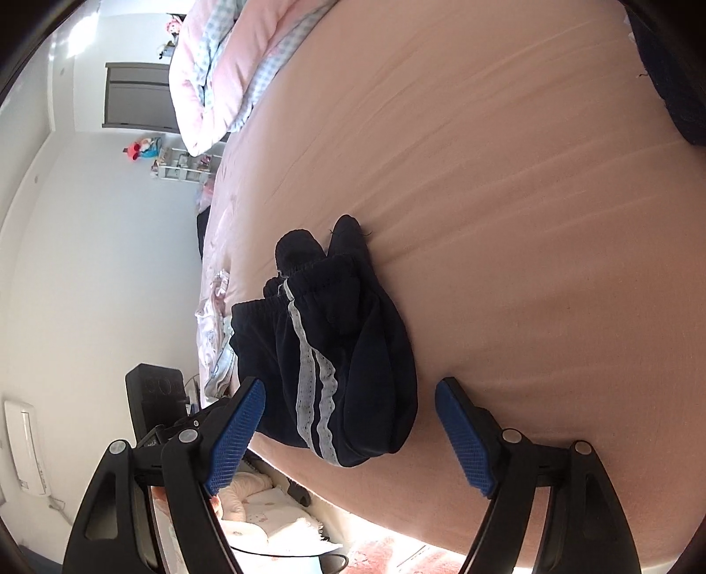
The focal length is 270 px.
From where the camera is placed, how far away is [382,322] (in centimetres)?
13.8

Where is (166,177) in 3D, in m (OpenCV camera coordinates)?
(-1.719, -1.189, 1.844)

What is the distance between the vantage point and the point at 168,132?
1.78m

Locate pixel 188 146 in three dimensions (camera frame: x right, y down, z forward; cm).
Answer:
(-54.7, -53.1, 65.8)

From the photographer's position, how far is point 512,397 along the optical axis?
88 mm

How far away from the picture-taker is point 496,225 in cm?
9.7

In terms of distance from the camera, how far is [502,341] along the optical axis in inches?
3.69

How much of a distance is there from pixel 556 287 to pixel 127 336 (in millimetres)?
2328

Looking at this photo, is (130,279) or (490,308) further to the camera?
(130,279)

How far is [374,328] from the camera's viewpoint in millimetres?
134

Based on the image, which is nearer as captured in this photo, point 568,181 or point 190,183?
point 568,181

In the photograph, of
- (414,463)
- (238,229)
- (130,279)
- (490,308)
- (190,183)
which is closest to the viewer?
(490,308)

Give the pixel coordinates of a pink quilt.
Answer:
(212, 79)

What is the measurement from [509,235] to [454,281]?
0.03m

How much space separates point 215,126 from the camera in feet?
2.05

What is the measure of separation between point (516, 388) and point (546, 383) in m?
0.01

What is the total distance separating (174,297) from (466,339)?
2254 mm

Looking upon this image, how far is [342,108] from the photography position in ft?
0.69
